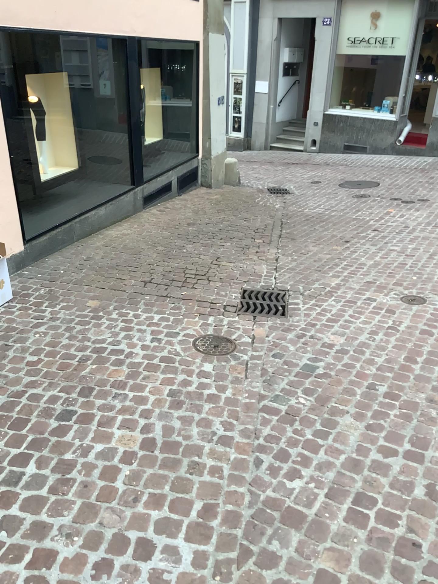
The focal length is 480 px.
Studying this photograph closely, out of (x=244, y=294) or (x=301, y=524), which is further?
(x=244, y=294)

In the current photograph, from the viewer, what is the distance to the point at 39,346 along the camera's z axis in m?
2.99

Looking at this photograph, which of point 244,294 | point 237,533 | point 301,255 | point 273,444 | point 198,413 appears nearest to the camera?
point 237,533

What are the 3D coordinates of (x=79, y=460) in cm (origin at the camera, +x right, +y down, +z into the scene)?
(-61, 77, 213)

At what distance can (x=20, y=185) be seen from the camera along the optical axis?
410cm

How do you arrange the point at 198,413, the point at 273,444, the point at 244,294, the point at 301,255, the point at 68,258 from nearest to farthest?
1. the point at 273,444
2. the point at 198,413
3. the point at 244,294
4. the point at 68,258
5. the point at 301,255

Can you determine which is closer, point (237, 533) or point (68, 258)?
point (237, 533)

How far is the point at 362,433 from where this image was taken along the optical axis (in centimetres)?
231

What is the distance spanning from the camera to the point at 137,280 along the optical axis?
4023 mm

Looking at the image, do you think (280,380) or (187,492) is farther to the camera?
(280,380)

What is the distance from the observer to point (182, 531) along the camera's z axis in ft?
5.94

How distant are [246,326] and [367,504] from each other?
5.36ft

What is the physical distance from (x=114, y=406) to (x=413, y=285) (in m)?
2.71

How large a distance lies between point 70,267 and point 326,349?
7.73ft

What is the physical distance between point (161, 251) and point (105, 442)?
2.63 metres

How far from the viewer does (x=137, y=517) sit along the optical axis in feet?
6.11

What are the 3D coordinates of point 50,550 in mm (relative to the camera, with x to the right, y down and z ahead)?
(-599, 943, 1725)

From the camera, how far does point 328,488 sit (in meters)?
2.01

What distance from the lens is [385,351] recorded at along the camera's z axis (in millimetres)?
3000

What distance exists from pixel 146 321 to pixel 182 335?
12.3 inches

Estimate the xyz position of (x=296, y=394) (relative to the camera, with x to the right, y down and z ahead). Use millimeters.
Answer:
(425, 591, 2621)

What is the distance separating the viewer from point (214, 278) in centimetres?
416

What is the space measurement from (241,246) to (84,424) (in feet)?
9.53
